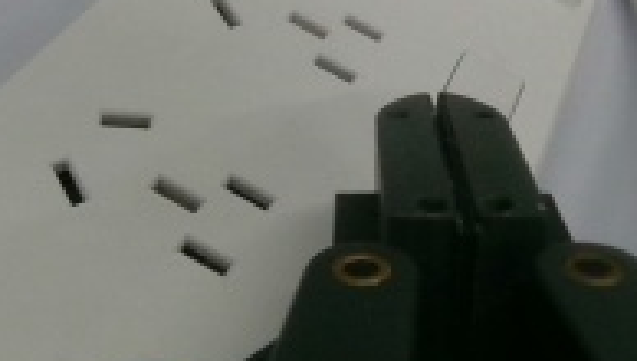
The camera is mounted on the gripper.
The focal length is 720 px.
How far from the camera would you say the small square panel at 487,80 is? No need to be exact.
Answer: 14 cm
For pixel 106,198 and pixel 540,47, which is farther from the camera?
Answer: pixel 540,47
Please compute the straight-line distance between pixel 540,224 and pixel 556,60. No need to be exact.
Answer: 8 cm
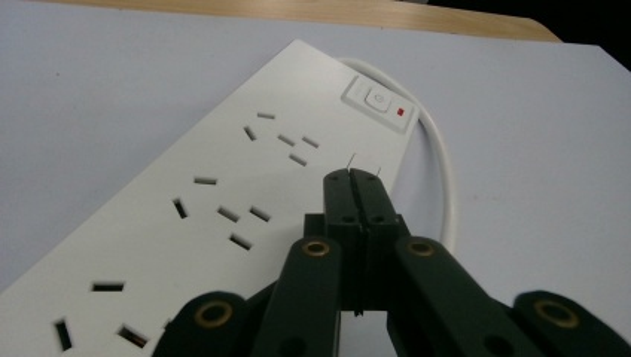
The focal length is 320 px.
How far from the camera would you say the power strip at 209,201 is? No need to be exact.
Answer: 11 cm
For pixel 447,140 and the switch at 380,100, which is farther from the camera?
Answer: pixel 447,140
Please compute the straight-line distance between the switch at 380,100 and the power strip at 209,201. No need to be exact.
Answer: 11 cm
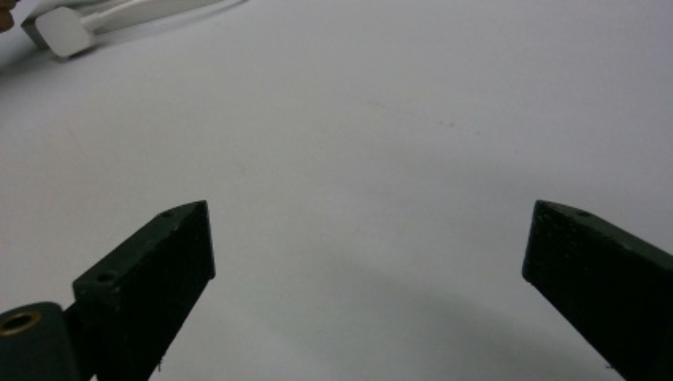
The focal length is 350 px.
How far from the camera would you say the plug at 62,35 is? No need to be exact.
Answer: 31 cm
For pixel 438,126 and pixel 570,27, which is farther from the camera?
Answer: pixel 570,27
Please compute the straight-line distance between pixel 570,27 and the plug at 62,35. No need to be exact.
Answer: 42 cm
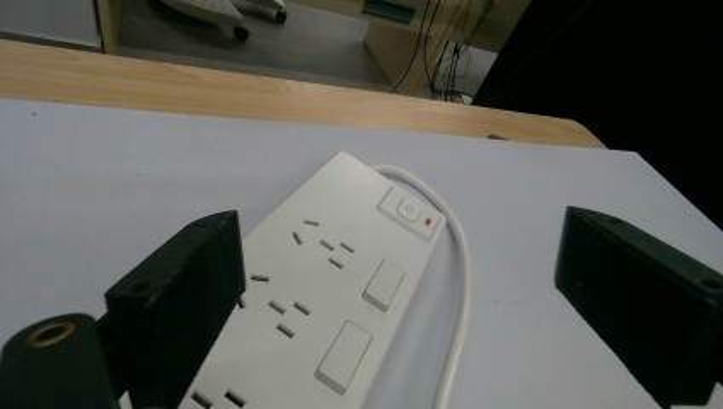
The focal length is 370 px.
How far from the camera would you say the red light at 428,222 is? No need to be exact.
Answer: 23 cm
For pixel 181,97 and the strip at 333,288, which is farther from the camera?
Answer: pixel 181,97
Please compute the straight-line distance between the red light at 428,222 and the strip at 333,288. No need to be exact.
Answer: 8 cm
